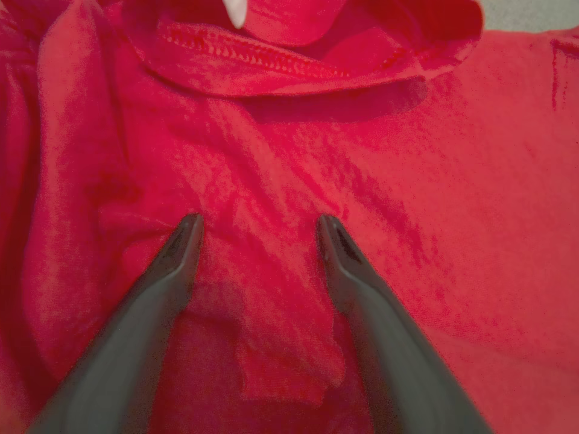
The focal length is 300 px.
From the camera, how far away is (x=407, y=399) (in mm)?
60

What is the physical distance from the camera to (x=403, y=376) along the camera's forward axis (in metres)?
0.064

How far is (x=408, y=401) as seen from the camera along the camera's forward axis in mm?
60

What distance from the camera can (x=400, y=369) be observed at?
64 millimetres
